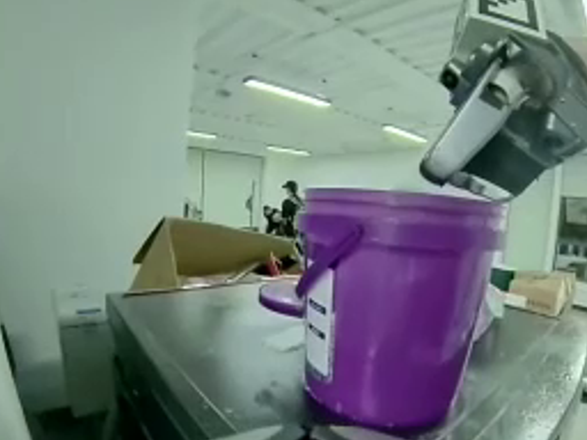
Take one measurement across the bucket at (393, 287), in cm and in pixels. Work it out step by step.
Real size ~ 12.6 cm
Edge pixels: (301, 278), (471, 327)
Apparent size = sqrt((471 - 301)**2 + (327 - 278)**2) = 177 px
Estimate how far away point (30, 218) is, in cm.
108.8
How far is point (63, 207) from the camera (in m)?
1.17
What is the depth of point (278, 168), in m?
4.99
